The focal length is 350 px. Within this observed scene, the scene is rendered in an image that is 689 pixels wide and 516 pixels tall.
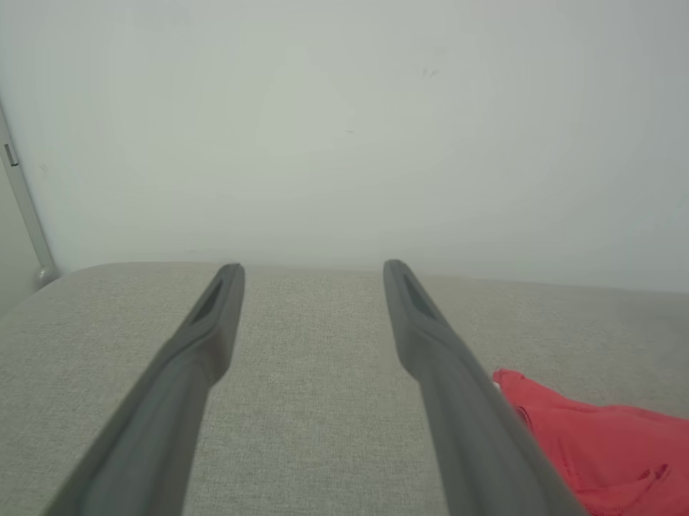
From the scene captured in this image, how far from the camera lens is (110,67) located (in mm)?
484

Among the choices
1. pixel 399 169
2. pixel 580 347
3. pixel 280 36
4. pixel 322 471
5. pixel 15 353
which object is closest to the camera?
pixel 322 471

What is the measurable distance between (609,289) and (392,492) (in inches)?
16.44

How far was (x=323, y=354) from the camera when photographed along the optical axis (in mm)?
320

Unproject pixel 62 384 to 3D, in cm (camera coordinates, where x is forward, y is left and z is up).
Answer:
(27.2, 22.8, -10.3)

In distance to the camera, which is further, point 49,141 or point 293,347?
point 49,141

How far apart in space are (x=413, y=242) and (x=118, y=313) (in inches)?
17.86

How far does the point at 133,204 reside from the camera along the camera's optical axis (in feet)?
1.944

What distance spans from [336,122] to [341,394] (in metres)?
0.399

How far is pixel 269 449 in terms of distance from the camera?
0.780 feet

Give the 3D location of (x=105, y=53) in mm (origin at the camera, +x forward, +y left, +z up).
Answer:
(475, 347, 297)

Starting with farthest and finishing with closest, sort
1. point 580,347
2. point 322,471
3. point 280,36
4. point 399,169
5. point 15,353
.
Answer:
1. point 399,169
2. point 280,36
3. point 580,347
4. point 15,353
5. point 322,471

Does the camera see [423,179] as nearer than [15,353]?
No

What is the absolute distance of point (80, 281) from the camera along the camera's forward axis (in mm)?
426

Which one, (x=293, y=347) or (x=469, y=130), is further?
(x=469, y=130)

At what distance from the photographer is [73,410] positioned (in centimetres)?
25.2

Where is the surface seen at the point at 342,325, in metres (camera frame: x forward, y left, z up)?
(0.361, 0.002, -0.068)

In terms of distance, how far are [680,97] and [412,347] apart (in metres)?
0.695

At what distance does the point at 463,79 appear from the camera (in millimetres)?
500

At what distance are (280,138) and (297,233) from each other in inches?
6.44

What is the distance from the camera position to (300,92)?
1.661 ft

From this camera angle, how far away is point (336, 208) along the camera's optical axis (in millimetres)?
594

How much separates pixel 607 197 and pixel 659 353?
1.078ft
